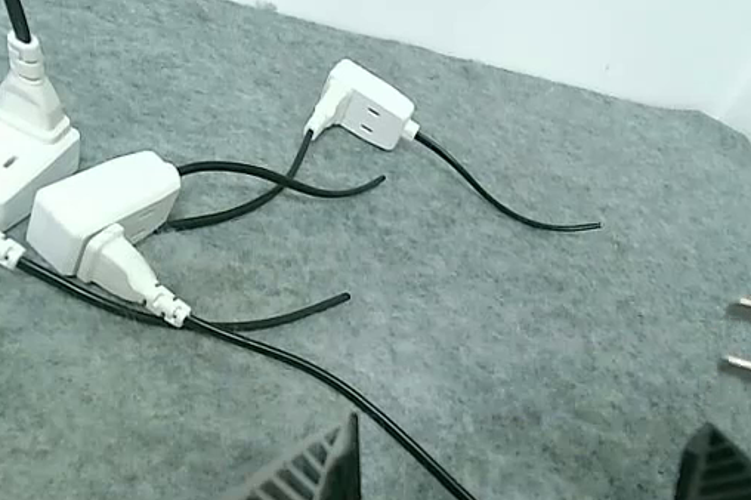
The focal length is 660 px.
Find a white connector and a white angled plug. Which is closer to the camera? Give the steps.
White connector: pixel (21, 147), depth: about 23.8 cm
White angled plug: pixel (359, 102), depth: about 36.9 cm
Comparison: 23.8 < 36.9
Closer: white connector
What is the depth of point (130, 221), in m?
0.23
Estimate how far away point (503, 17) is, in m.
0.52
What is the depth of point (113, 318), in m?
0.23
